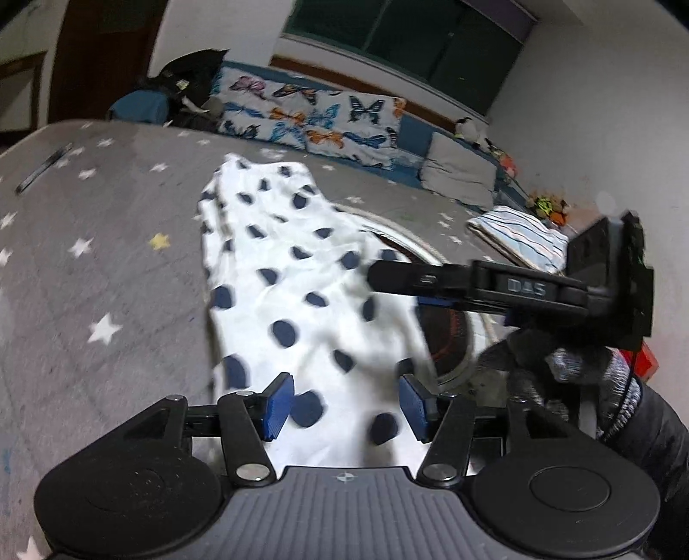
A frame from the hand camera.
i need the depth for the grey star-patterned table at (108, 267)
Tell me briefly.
The grey star-patterned table at (108, 267) sits about 0.20 m away.

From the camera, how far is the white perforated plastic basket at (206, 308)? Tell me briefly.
I don't see the white perforated plastic basket anywhere in the frame.

